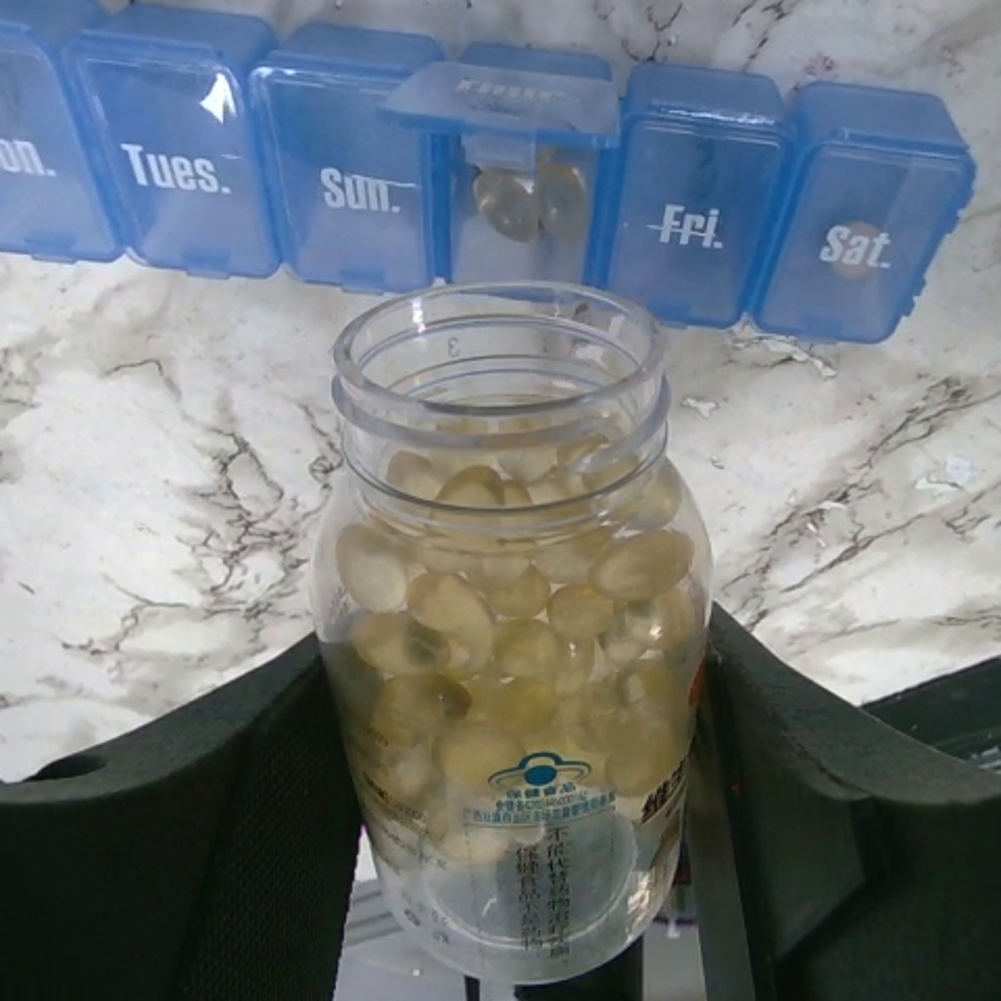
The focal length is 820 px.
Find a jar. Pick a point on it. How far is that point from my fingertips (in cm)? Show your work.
Where the fingertips would meet: at (531, 613), depth ≈ 14.9 cm
Jar: at (514, 553), depth ≈ 9.1 cm
Forward = object depth - fingertip depth = 9.1 - 14.9 = -5.8 cm
Right of the fingertips ≈ 0.1 cm
Down from the fingertips ≈ -1.4 cm
Distance = √(forward² + right² + down²) = √((-5.8)² + 0.1² + (-1.4)²) = 6.0 cm
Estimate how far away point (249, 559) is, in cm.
25.0
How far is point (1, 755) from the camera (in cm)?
37.7
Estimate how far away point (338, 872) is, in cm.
11.2
